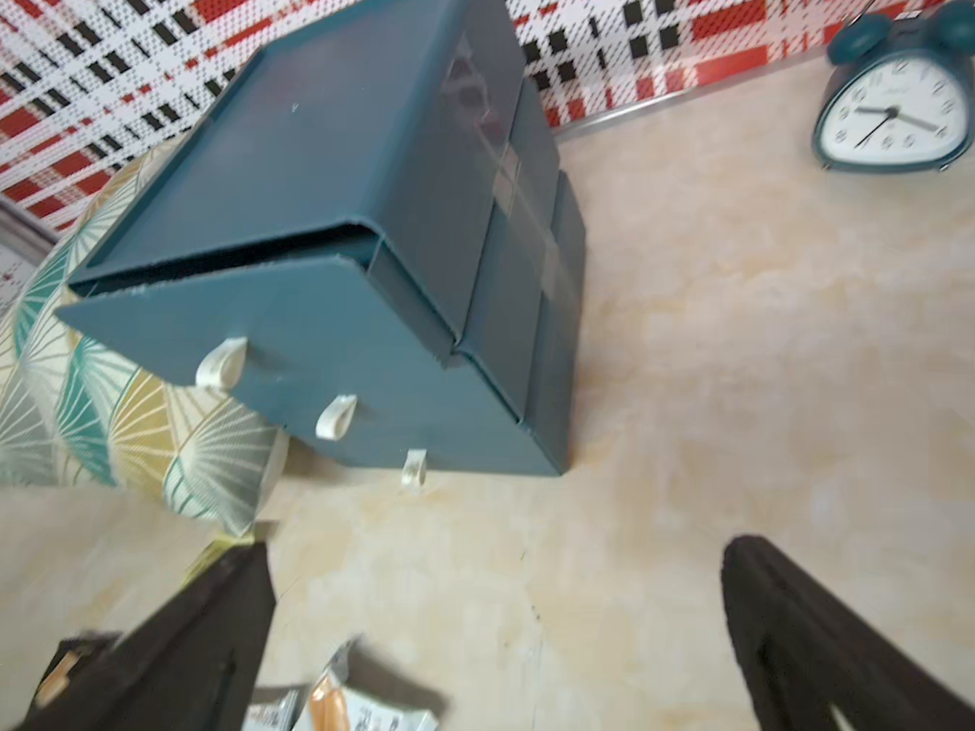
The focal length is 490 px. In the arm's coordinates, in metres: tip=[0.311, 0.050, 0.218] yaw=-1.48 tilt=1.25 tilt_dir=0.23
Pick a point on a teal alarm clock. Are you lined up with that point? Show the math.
Teal alarm clock: pixel (900, 111)
Where the gripper would land if lowered straight down: (660, 713)
Error right in the image ≈ 0.225 m
Error up in the image ≈ 0.277 m
Image right, in the arm's axes = (cos(yaw), sin(yaw)) = (cos(-1.48), sin(-1.48)) = (0.091, -0.996)
Image up, in the arm's axes = (-sin(yaw), cos(yaw)) = (0.996, 0.091)
Move = error right × image right + error up × image up = 0.225 × (0.091, -0.996) + 0.277 × (0.996, 0.091) = (0.296, -0.199) m
New position = tip + move = (0.311, 0.050) + (0.296, -0.199) = (0.607, -0.149) m
Length of the move = √(0.296² + (-0.199)²) = 0.357 m
Lined up (within 0.02 m)? 0.357 ≥ 0.02, so no
